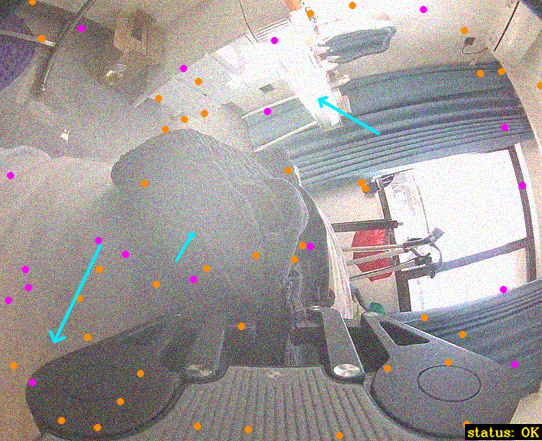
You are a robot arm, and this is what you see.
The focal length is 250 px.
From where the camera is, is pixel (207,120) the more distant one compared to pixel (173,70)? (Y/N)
Y.

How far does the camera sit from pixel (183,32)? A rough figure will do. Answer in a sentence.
The depth of pixel (183,32) is 0.8 metres.

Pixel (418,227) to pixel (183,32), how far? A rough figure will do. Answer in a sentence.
Pixel (418,227) and pixel (183,32) sit about 2.1 metres from each other.

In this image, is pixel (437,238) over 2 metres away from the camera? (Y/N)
N.

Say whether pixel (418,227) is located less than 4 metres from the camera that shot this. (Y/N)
Y.

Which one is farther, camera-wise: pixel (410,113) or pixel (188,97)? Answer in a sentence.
In terms of distance to the camera, between pixel (410,113) and pixel (188,97) the larger belongs to pixel (410,113).

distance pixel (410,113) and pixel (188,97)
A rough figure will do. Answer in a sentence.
As the crow flies, pixel (410,113) to pixel (188,97) is 1.6 metres.

